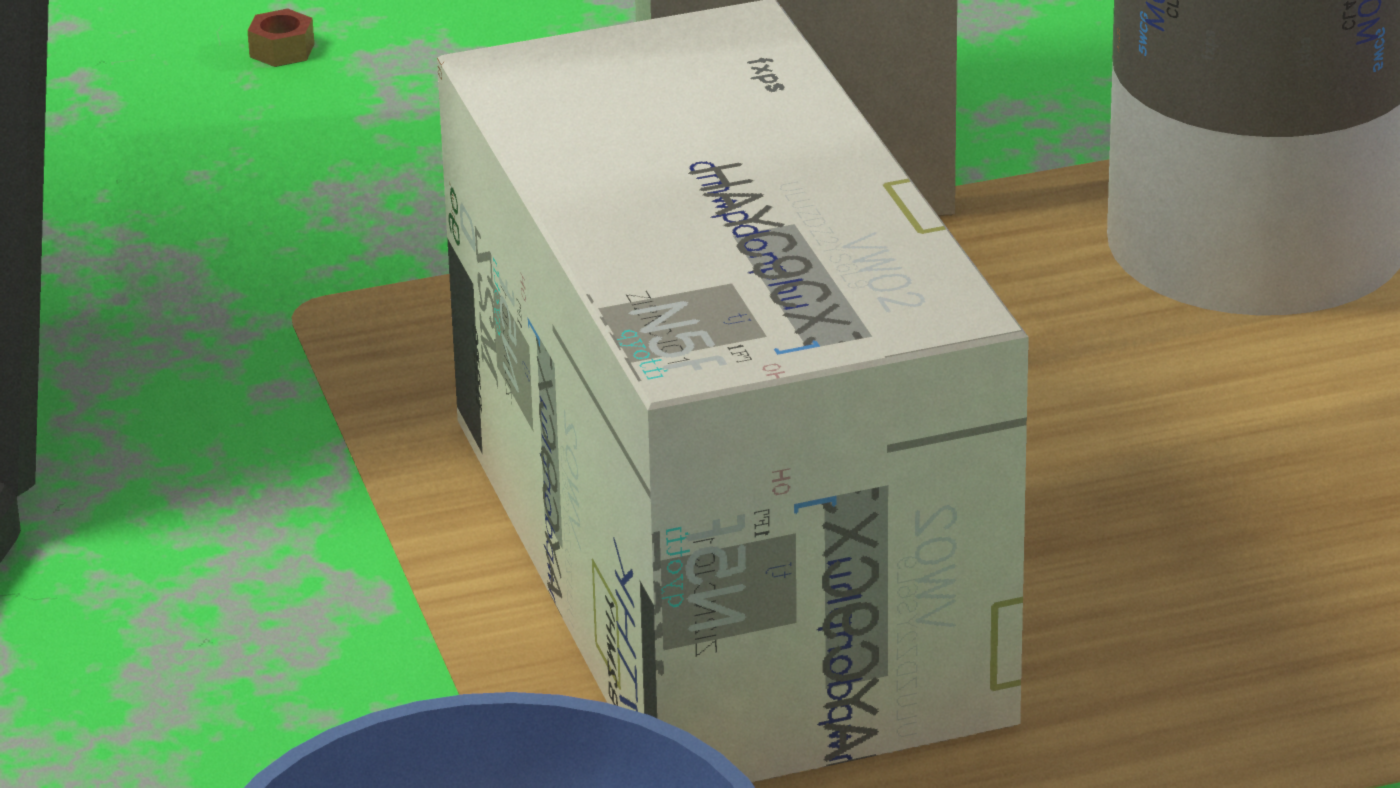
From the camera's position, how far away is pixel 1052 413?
34.44 inches

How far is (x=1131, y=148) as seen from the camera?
0.90 m

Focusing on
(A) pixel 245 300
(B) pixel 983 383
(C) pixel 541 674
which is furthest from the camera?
(A) pixel 245 300

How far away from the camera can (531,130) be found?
2.652ft

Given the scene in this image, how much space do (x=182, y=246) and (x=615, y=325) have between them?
0.20m

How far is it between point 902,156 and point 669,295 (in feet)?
0.58

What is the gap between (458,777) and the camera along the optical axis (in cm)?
74.7

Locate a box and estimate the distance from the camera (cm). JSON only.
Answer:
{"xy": [736, 389], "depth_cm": 73.6}

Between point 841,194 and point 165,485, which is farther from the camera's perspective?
point 165,485

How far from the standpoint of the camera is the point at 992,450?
2.488ft

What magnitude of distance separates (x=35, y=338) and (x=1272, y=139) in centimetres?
23.7

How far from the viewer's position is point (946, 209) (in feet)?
3.07

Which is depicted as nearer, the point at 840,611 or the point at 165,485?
the point at 840,611

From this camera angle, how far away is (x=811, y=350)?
29.33 inches

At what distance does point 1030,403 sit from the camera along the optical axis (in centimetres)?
87.8

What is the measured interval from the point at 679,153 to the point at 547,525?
0.234ft

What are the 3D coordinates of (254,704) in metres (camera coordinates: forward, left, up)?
(0.802, 0.077, -0.054)

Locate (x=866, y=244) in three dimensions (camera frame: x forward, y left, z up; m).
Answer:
(0.773, -0.028, 0.025)
